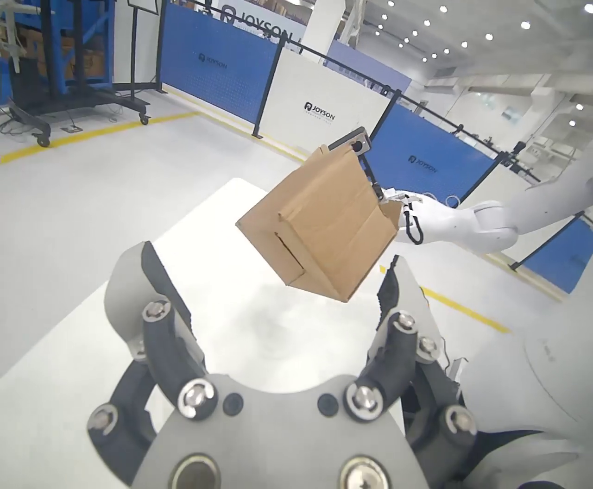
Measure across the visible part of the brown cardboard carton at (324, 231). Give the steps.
True size ≈ 10.2 cm
Edges: (278, 273), (372, 189)
Size in pixels = sqrt((372 - 278)^2 + (273 - 189)^2) = 126 px
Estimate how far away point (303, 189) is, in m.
0.134
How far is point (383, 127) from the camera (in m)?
2.662
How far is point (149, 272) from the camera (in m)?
0.089
